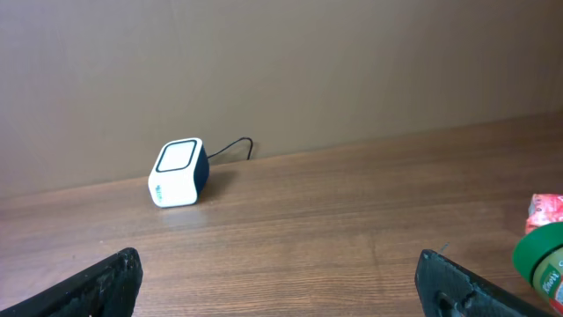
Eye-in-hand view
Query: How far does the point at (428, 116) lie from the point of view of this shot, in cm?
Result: ~59.2 centimetres.
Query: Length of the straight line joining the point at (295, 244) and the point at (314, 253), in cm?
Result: ~3.2 centimetres.
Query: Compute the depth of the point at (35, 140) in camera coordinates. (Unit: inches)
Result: ~26.7 inches.
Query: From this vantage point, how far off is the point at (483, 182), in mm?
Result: ~413 millimetres.
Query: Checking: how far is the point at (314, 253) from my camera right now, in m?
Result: ~0.356 metres.
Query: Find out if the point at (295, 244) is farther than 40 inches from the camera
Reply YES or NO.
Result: NO.
